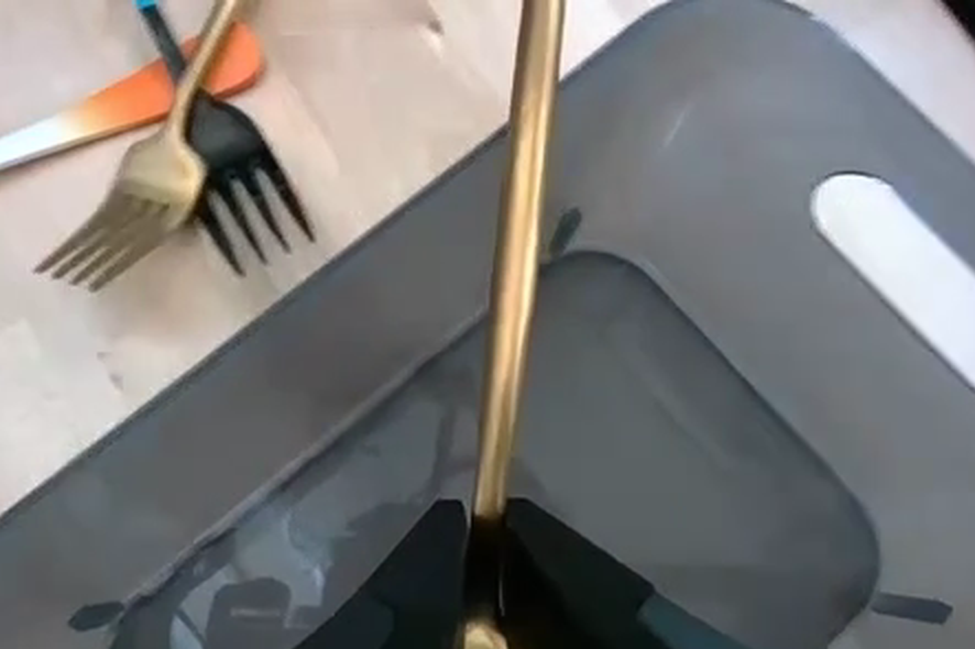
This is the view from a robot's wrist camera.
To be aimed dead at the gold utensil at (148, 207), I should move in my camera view up.
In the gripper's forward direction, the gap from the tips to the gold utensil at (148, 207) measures 98 mm.
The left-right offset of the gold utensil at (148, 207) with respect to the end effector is 80 mm to the left.
